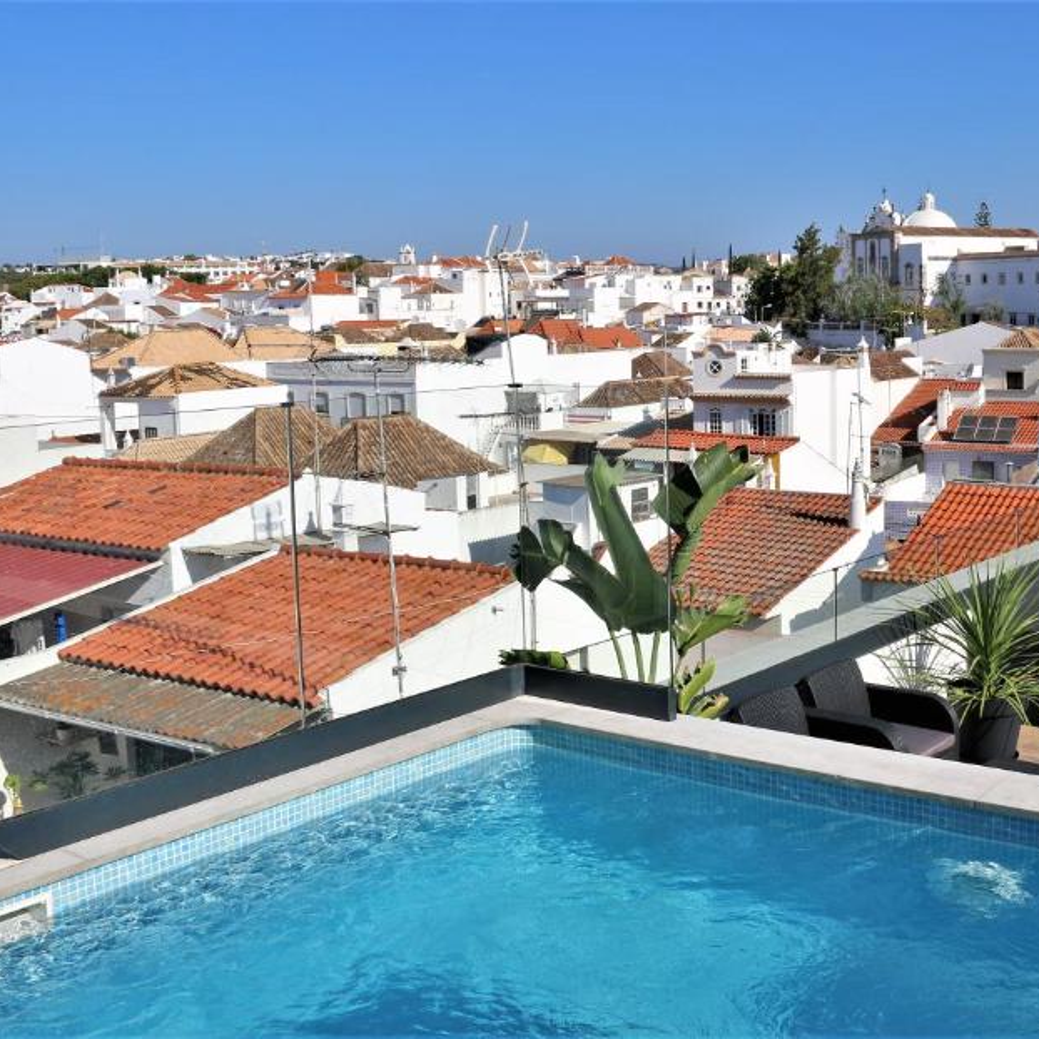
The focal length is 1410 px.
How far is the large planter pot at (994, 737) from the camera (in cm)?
642.2
